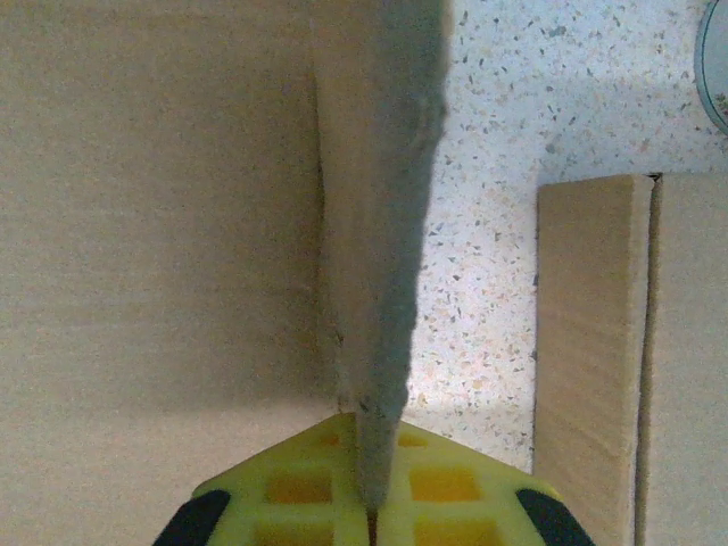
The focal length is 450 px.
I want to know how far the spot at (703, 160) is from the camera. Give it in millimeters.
Around 189 mm.
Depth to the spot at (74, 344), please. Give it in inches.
Looks like 5.9 in.
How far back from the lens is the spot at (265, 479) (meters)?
Maybe 0.067 m.
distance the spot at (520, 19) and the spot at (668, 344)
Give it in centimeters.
About 12.7 cm apart.
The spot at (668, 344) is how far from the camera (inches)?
5.2 in.
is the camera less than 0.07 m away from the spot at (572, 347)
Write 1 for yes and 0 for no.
0
